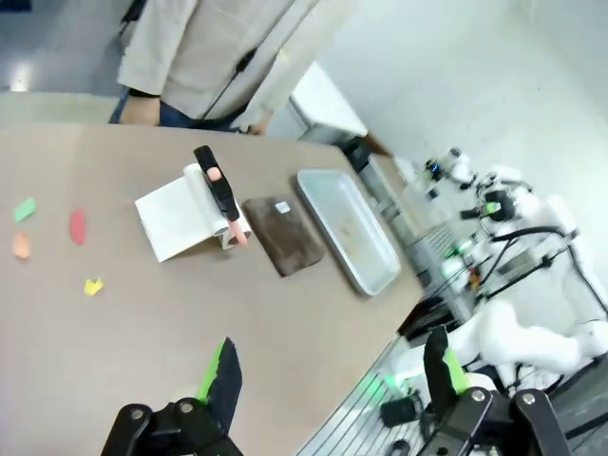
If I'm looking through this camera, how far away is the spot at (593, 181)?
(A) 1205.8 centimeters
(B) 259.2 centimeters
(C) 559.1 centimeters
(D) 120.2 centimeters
(B)

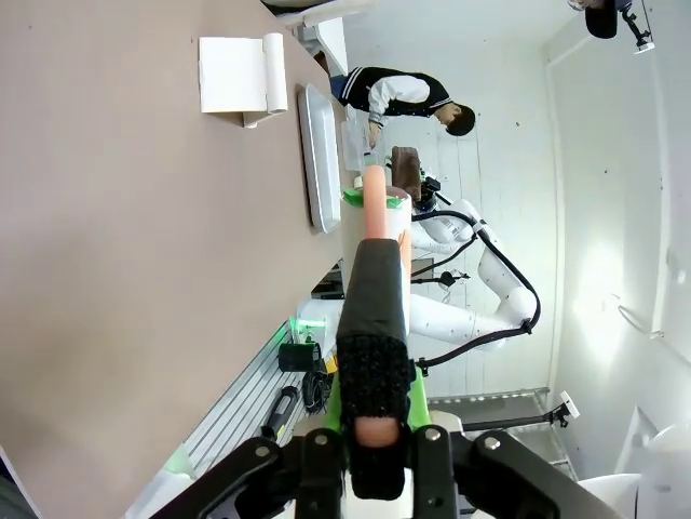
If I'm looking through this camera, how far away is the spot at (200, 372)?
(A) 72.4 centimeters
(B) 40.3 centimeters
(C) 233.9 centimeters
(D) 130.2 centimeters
(B)

